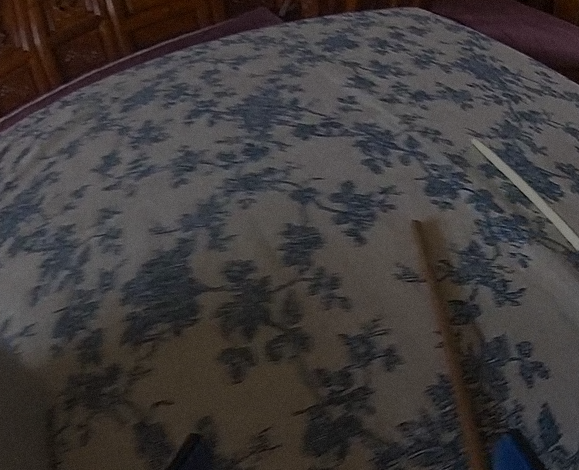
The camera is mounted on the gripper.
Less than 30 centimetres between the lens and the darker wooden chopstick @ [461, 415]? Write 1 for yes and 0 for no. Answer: 1
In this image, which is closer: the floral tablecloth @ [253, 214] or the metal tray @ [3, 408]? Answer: The metal tray
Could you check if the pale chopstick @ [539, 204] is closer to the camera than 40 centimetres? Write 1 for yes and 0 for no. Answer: 1
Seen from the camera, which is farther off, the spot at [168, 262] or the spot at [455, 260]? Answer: The spot at [168, 262]
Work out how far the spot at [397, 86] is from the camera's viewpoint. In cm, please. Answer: 36.6 centimetres
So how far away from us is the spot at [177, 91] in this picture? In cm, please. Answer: 43.0 centimetres
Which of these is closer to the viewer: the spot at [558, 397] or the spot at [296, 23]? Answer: The spot at [558, 397]
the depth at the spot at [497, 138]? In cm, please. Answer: 28.6 centimetres
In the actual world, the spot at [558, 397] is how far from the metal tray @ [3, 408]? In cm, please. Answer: 23.3 centimetres
